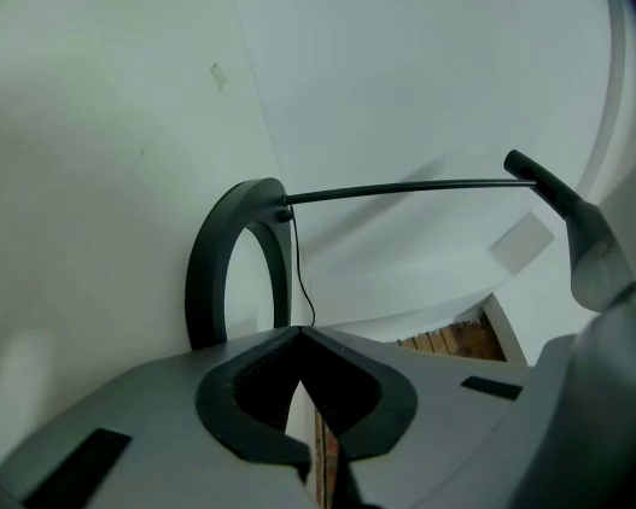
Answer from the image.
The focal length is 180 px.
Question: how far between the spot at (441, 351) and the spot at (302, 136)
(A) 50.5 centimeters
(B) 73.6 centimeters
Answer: B

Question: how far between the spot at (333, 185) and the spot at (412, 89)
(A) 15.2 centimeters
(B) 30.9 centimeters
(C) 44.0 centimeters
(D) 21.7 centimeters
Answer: D

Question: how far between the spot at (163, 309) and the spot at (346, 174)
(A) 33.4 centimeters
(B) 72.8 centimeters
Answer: A

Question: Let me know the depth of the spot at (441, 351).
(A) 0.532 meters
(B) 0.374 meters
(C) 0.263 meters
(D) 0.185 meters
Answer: A

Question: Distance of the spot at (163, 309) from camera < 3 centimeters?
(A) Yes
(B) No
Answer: B

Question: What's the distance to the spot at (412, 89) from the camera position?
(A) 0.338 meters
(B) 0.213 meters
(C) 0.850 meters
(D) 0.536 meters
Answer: B

